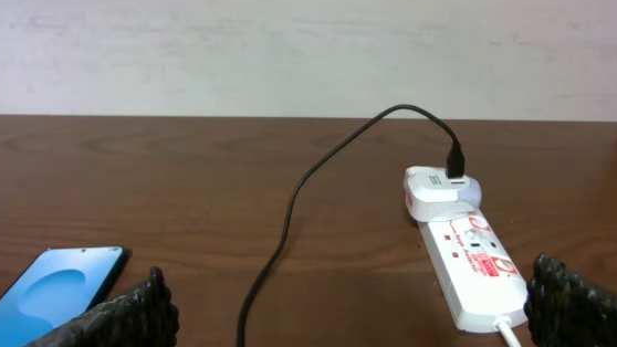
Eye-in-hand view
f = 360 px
[request] Give me the width of the white adapter block seen at (483, 284), please. Give it in centimetres.
[reply] 6.5
[request] Along the viewing direction, how far away is the phone (centimetres)?
[reply] 29.5
[request] How far does the white adapter block seen at (483, 284) lie from the point of view of this shot (centimetres)?
[reply] 28.2
